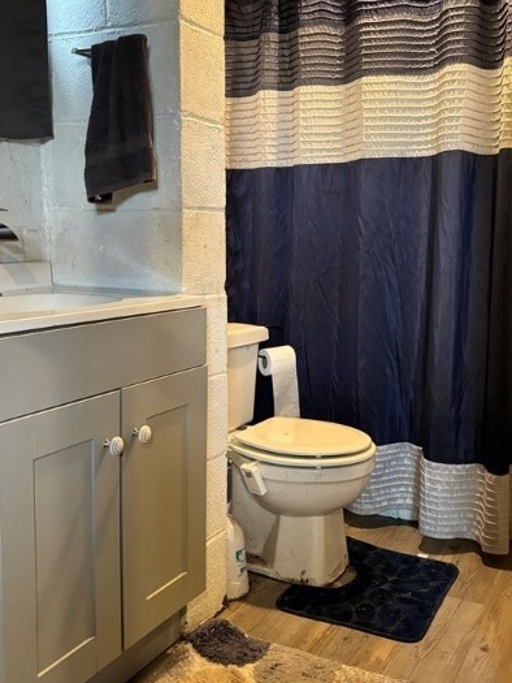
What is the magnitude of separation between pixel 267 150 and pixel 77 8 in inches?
37.4

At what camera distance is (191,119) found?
5.79 feet

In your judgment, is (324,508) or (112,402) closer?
(112,402)

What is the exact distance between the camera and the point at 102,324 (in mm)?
1446

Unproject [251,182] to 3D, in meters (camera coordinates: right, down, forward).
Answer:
(-0.02, -0.61, 2.65)

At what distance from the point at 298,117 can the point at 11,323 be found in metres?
1.64

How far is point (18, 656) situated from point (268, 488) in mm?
936

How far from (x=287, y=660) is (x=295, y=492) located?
1.53 feet

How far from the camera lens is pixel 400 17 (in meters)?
2.33

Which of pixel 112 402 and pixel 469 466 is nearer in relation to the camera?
pixel 112 402

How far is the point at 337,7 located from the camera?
2.42 metres

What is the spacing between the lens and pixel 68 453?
1385 mm

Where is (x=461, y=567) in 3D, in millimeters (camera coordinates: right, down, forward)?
(678, 742, 2265)

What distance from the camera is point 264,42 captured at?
254 cm

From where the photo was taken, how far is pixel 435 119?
2.33 meters

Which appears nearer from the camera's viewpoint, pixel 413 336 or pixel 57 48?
pixel 57 48

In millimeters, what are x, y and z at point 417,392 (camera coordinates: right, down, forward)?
(588, 183, 2492)

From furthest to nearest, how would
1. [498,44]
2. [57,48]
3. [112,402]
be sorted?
1. [498,44]
2. [57,48]
3. [112,402]

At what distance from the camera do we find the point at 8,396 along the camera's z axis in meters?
1.24

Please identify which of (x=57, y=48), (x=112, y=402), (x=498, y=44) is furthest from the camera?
(x=498, y=44)

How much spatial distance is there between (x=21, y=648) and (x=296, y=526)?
1019 mm

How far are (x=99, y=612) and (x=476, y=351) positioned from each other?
57.6 inches

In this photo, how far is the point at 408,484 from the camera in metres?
2.58
